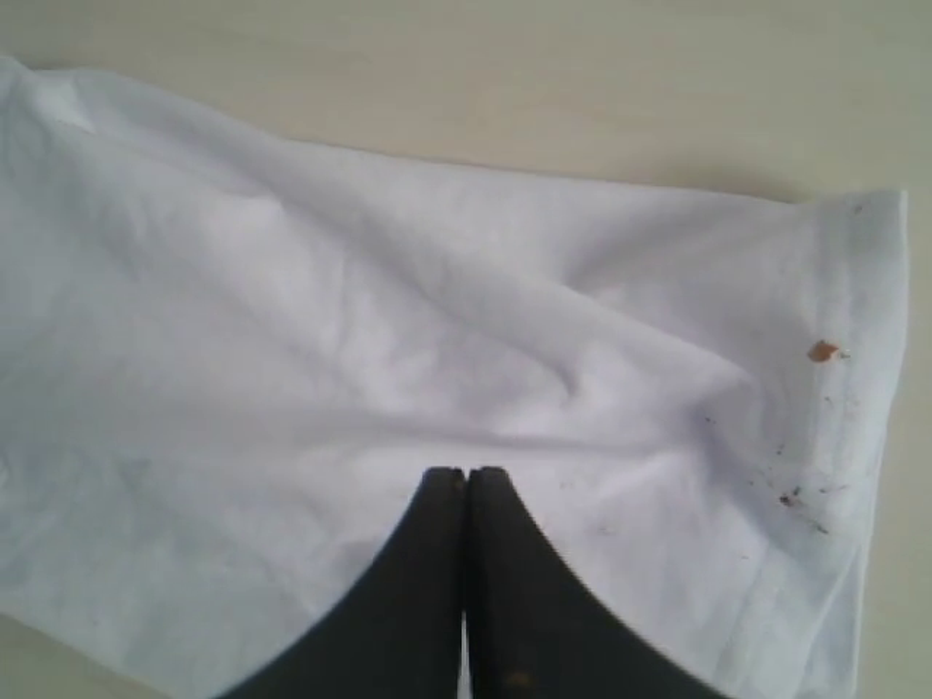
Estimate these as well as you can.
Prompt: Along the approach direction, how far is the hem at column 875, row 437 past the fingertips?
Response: 0.094 metres

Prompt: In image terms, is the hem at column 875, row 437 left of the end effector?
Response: No

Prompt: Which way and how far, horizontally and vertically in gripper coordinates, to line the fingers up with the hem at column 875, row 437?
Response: Right by 0.128 metres; down by 0.039 metres

